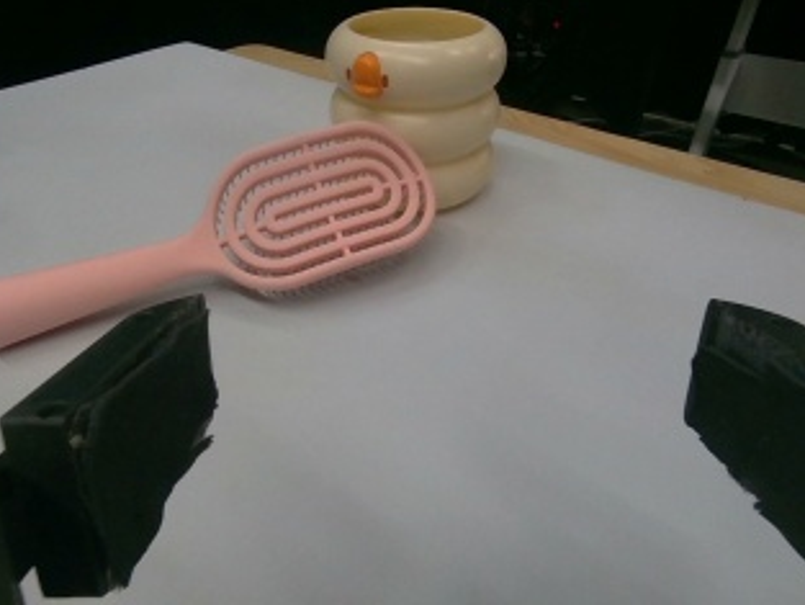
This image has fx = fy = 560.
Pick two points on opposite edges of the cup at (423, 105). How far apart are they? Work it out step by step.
Physical span ≈ 9.4 cm
Endpoints: (332, 95), (496, 114)
Span in pixels = √((496 - 332)² + (114 - 95)²) = 165 px
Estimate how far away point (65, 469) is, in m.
0.060
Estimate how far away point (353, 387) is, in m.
0.235
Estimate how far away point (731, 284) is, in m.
0.286
